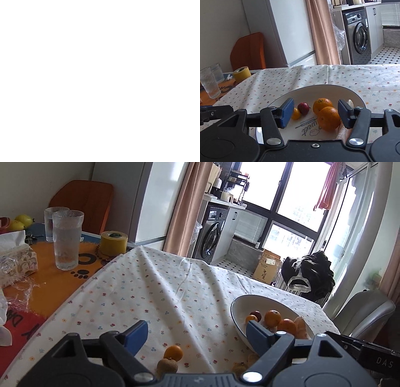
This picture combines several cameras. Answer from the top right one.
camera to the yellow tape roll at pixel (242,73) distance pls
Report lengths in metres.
0.583
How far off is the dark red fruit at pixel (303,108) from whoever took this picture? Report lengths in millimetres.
294
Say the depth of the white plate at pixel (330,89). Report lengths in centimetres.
31.0
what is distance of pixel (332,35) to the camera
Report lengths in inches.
49.3
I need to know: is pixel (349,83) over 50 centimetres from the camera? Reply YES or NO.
NO
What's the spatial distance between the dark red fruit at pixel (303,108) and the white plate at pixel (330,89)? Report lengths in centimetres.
7.3
